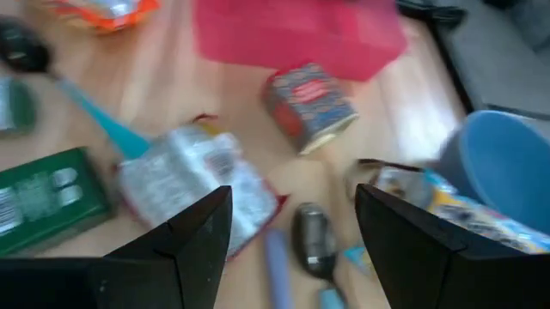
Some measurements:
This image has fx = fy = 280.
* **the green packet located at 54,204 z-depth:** 19.1 cm
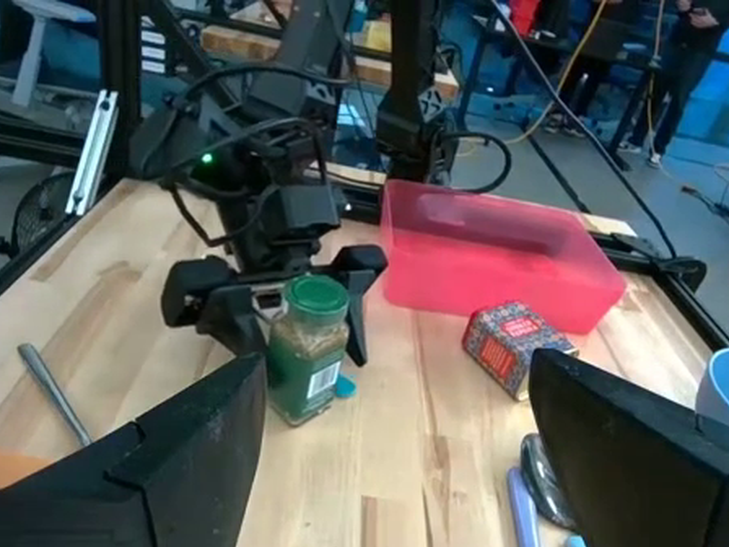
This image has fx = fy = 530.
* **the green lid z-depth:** 35.6 cm
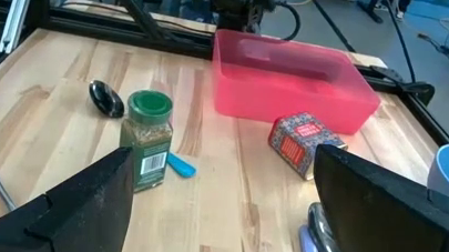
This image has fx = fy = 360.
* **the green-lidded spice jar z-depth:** 34.7 cm
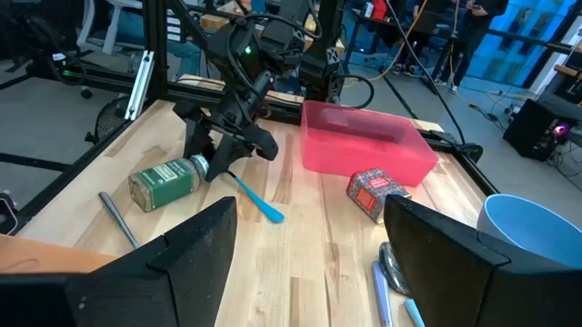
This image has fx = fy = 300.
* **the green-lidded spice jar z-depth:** 38.9 cm
